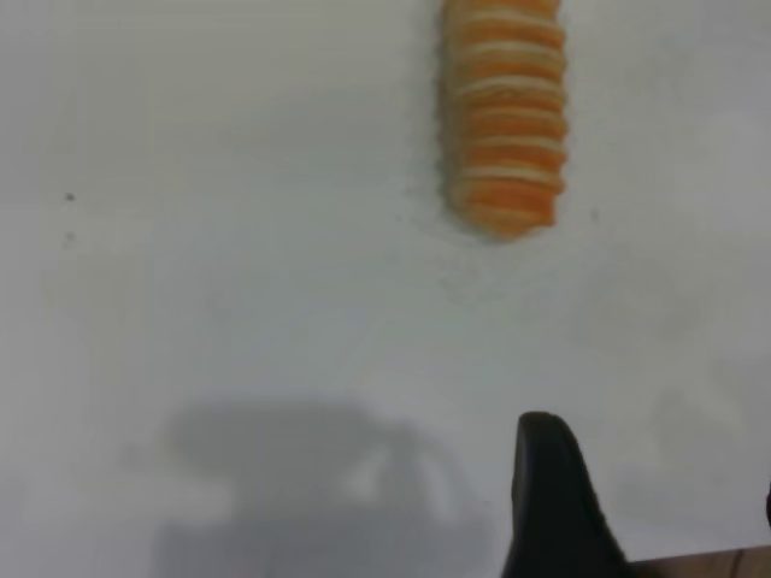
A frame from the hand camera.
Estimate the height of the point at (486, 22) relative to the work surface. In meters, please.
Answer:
~0.038 metres
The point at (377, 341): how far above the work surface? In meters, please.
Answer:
~0.000 metres
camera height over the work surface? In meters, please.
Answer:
~0.371 metres
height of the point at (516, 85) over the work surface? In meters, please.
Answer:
~0.040 metres
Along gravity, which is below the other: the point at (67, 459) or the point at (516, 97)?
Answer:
the point at (67, 459)
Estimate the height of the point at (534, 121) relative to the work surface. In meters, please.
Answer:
~0.039 metres
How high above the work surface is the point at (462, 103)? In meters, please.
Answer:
~0.029 metres
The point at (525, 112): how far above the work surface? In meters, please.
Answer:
~0.040 metres
